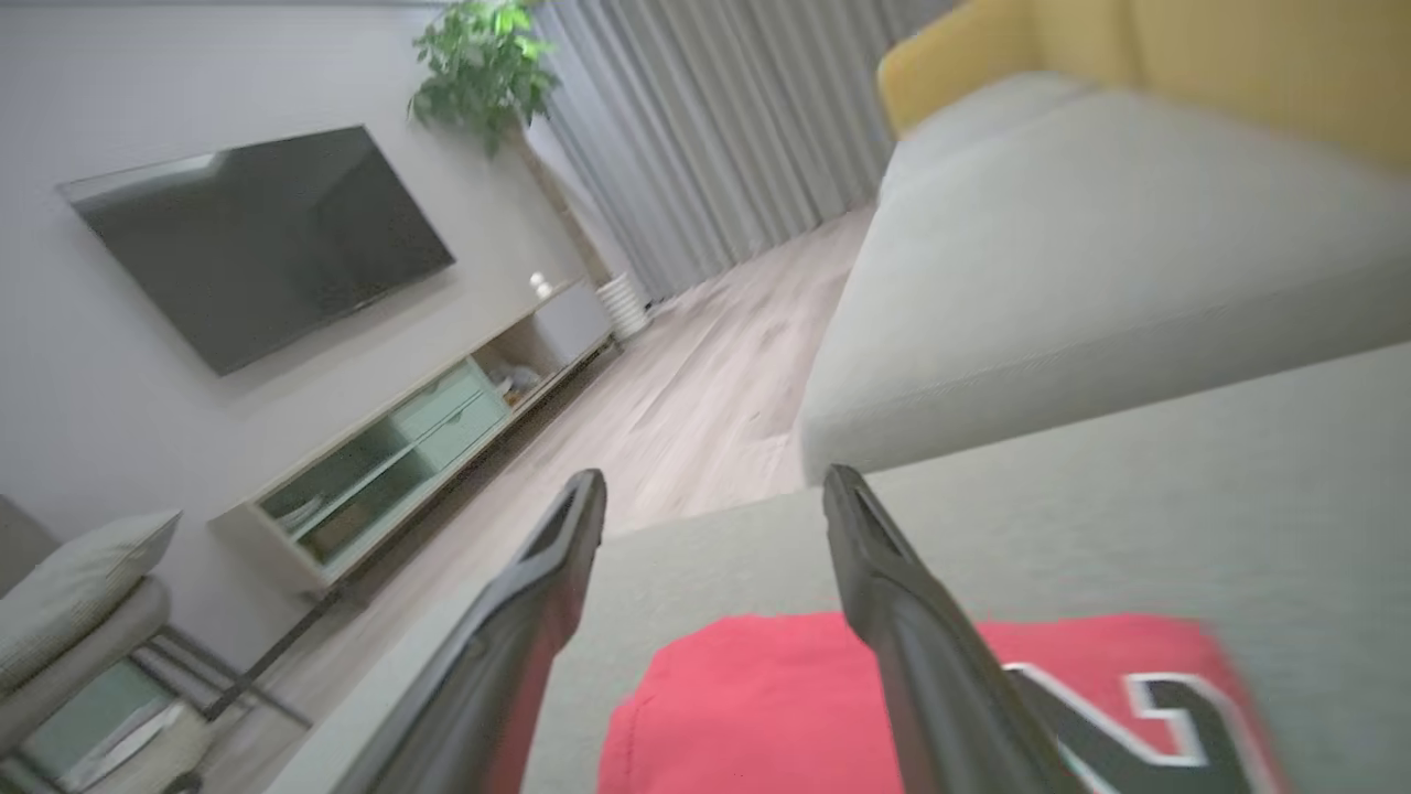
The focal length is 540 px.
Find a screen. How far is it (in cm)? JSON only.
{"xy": [264, 237], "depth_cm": 201.8}
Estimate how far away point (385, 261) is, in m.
2.40
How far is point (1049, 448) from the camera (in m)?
0.31
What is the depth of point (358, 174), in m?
2.39
